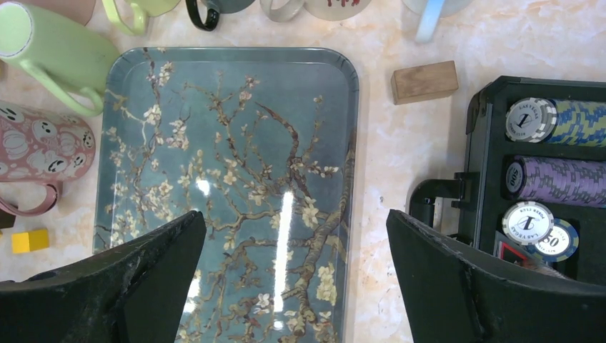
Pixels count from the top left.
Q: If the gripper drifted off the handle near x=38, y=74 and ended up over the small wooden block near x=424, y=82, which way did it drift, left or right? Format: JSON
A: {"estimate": "right"}
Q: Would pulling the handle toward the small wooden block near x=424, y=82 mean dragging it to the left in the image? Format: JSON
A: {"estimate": "no"}
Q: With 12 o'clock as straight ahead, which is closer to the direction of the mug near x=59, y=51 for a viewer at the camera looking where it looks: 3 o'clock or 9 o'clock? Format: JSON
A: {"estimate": "9 o'clock"}
